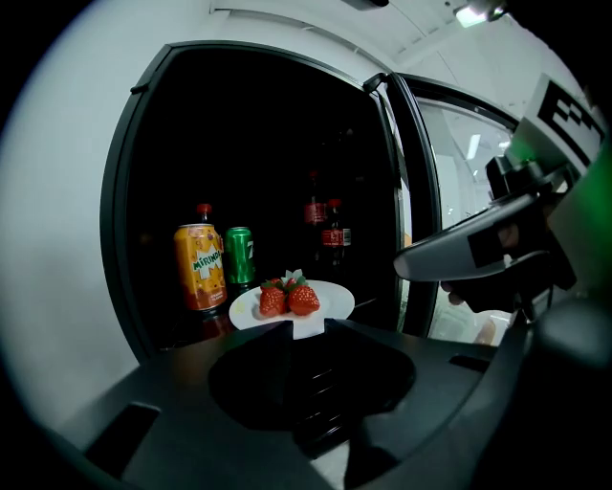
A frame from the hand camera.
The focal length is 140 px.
I need to know which is nearer the camera, the green can at pixel 239,256 or the orange can at pixel 199,267. the orange can
What's the distance from my viewpoint to the point at 232,259 in millimetres? 259 millimetres
If I'm looking through this camera, how far away is the point at 406,259 in millimetres? 88 millimetres
I'd like the distance from the camera to the point at 387,121. Measure in millimetres. 193 millimetres
How far apart, point to point, are the point at 232,259 and the green can at pixel 239,256 in millimetres? 14 millimetres
The point at 207,286 — depth in millimetres? 159 millimetres
Give the 3D distance separating the point at 210,300 and the orange can at pixel 199,267. Measure in millimetres. 47 millimetres
